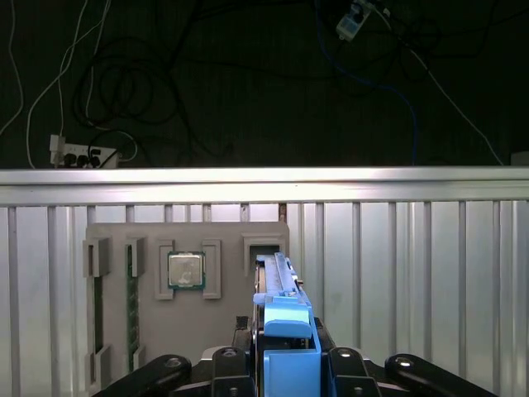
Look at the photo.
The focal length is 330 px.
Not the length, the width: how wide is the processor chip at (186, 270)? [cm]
3.5 centimeters.

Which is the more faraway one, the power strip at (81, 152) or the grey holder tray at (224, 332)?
The power strip.

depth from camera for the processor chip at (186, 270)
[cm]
32.0 centimeters.

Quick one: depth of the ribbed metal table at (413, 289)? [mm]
356 millimeters.

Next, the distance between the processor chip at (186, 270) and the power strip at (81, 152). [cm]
102.8 centimeters.

